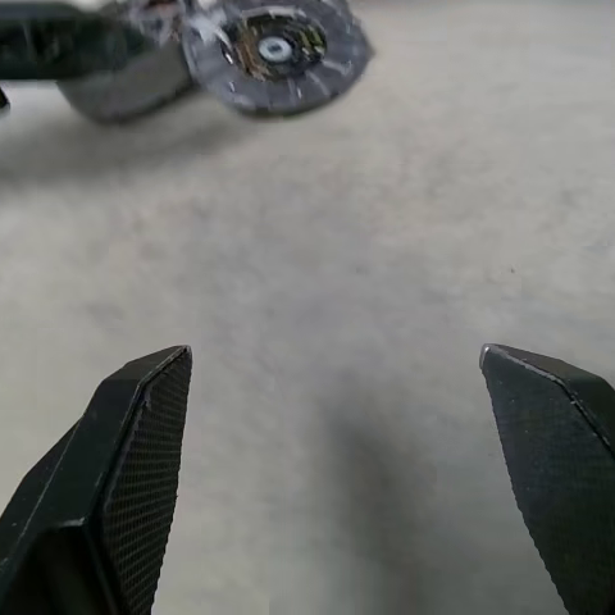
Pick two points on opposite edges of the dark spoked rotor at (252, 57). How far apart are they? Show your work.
Physical size ≈ 8.3 cm
Edges: (187, 57), (369, 57)
Apparent size = 369 - 187 = 182 px
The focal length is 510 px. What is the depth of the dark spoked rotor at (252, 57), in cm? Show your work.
Depth = focal length · physical size / apparent size = 510 · 8.3 / 182 = 23.3 cm
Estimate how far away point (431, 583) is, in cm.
11.4
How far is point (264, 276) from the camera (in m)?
0.177
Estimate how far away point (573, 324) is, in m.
0.143
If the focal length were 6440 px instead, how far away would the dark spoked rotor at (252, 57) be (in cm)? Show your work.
Depth = focal length · physical size / apparent size = 6440 · 8.3 / 182 = 293.7 cm
